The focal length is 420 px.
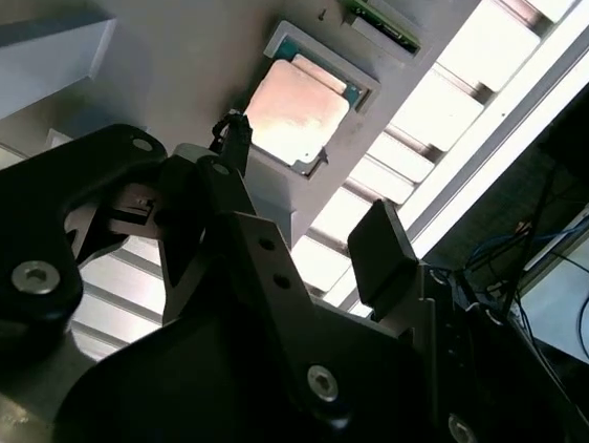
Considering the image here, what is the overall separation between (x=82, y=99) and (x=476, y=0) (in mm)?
199

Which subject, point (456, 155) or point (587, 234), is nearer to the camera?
point (456, 155)

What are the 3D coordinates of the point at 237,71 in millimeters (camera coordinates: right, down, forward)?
(-29, -75, 205)

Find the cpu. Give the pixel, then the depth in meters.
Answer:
[297,114], 0.200 meters

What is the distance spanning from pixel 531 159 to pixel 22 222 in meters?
1.282

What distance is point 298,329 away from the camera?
0.074 metres

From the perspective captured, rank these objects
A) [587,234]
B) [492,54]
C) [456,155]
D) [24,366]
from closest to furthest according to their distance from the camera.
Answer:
[24,366], [492,54], [456,155], [587,234]

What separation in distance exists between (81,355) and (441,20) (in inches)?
7.90

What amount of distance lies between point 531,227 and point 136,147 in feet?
3.915

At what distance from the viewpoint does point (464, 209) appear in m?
0.255

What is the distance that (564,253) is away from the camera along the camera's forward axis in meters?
1.144

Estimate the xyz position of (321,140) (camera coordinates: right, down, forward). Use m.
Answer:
(0.013, -0.041, 0.207)

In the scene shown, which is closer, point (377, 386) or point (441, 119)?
point (377, 386)

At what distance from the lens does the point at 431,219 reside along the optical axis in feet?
0.850

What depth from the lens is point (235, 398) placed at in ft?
0.216

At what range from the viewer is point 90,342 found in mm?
309

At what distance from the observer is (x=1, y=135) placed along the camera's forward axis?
221 millimetres

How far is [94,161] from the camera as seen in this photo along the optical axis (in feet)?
0.305
